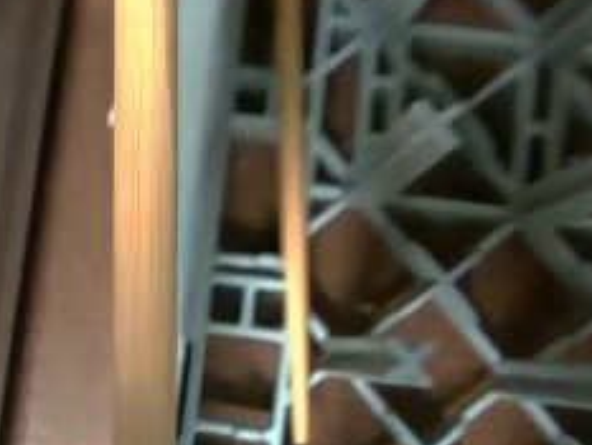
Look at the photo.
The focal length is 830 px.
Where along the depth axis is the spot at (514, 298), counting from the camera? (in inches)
About 11.4 in.
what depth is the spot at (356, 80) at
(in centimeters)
About 28.2 cm.
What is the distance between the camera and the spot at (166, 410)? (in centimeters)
About 8.6 cm.
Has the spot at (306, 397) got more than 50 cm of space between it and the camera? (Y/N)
N.
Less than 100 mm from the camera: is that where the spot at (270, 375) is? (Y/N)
N.
